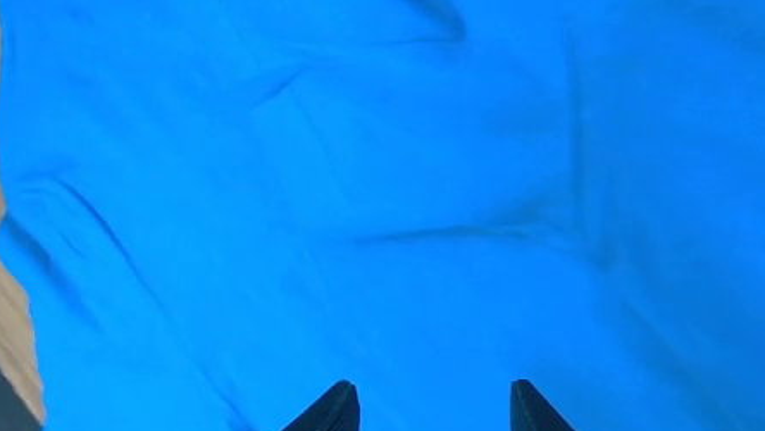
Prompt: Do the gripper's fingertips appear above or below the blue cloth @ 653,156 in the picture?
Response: In the picture, the gripper's fingertips are below the blue cloth @ 653,156.

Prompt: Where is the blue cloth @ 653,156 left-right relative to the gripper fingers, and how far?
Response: Should be 5.6cm right.

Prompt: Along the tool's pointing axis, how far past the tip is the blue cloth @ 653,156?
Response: 6.0cm.

